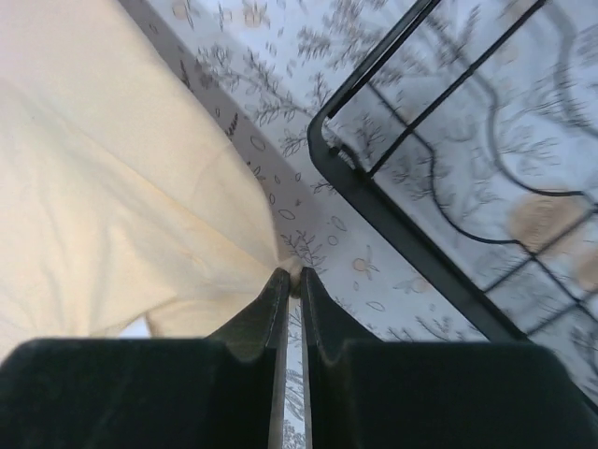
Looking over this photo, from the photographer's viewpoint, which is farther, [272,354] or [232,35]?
[232,35]

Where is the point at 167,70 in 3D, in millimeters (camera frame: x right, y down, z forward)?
(-72, -86, 199)

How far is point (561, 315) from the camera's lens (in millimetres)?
210

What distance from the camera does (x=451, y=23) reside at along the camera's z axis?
6.98 inches

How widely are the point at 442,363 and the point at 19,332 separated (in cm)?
35.5

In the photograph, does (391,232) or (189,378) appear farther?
(391,232)

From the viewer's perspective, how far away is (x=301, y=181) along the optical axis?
216 millimetres

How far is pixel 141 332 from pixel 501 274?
238 millimetres

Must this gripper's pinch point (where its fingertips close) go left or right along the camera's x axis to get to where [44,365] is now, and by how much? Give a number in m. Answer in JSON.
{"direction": "left", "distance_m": 0.021}

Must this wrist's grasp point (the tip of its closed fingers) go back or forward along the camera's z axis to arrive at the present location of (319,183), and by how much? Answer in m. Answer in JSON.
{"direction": "forward", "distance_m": 0.065}

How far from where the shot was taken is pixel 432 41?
18.1 centimetres

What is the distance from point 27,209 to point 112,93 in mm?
114

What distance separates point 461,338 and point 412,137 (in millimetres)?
127

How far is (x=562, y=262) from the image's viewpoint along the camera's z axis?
201 mm

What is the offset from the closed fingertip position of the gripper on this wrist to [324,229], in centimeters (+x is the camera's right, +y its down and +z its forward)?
(1.7, -1.9, 7.3)

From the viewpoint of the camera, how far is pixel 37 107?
224mm

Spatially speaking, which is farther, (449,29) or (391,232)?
(391,232)

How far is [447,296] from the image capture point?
0.722 feet

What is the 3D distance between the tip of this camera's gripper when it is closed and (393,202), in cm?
8.8

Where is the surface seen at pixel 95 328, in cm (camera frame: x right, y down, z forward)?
(-15.1, 7.4, 27.1)

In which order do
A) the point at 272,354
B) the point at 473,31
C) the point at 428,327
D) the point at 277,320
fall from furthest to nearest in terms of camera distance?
1. the point at 428,327
2. the point at 473,31
3. the point at 277,320
4. the point at 272,354

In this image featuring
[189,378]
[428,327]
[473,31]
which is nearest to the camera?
[189,378]

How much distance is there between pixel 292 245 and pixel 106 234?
4.97 inches

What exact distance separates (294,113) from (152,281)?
0.473ft

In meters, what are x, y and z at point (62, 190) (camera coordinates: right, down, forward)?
(-0.158, -0.025, 0.242)

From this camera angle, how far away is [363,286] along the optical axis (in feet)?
0.750

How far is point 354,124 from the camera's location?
201mm
